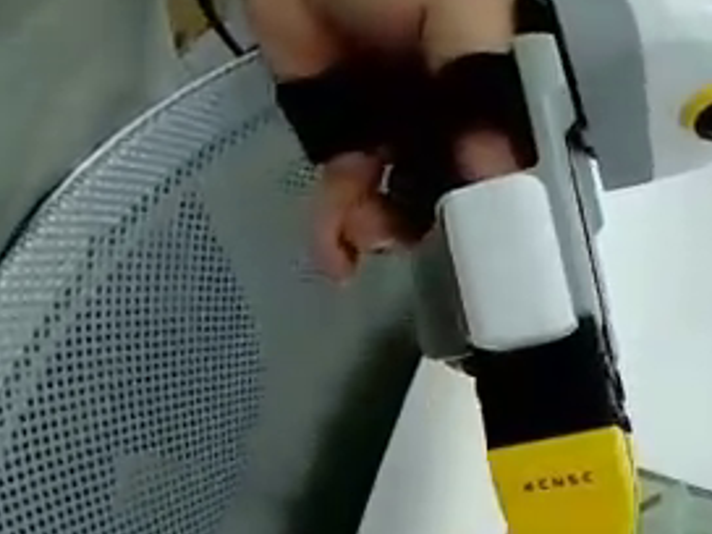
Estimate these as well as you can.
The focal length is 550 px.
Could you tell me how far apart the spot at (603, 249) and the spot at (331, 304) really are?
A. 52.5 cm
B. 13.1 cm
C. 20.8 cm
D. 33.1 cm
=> C.
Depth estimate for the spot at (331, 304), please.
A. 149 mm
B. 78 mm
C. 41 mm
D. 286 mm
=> D.
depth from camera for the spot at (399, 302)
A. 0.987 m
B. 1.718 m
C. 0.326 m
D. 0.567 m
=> C.
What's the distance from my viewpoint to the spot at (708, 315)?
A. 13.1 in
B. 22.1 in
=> A.
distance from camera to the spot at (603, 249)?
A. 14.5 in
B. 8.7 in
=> A.
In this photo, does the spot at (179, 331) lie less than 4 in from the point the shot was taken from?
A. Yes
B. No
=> B.
